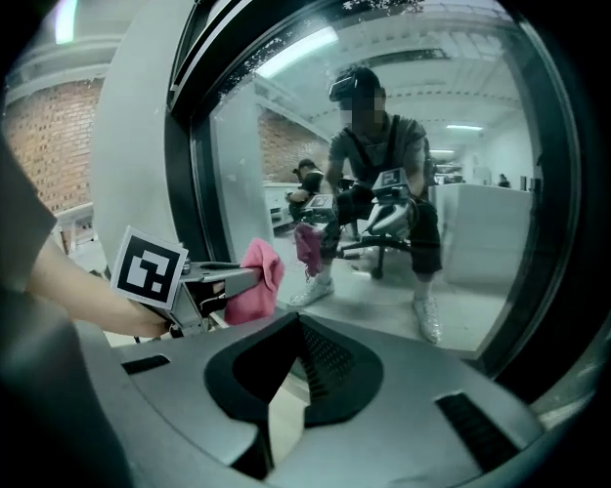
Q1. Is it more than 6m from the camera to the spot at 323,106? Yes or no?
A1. no

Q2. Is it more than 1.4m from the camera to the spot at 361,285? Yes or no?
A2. no

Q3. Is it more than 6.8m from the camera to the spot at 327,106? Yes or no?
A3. no

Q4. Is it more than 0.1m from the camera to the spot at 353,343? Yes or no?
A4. no

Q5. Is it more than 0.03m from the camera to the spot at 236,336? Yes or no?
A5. yes

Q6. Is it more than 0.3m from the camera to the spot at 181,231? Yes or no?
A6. yes

